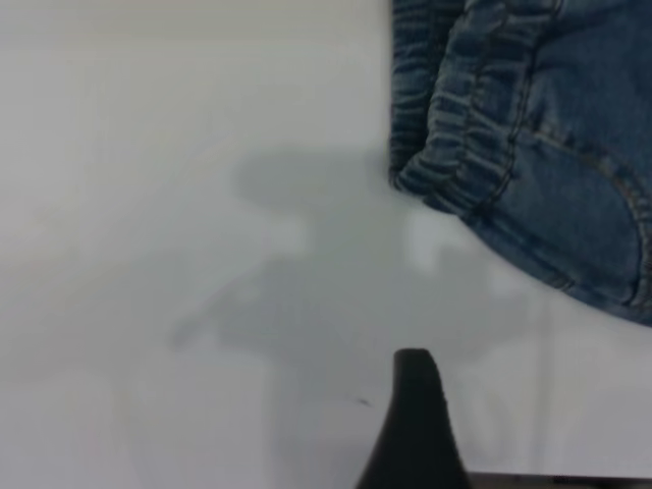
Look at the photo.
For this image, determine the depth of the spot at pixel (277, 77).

314 mm

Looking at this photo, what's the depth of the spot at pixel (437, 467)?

87 mm

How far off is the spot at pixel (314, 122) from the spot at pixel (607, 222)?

149 mm

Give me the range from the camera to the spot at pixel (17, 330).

311 mm

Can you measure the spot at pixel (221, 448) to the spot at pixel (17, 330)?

116 mm

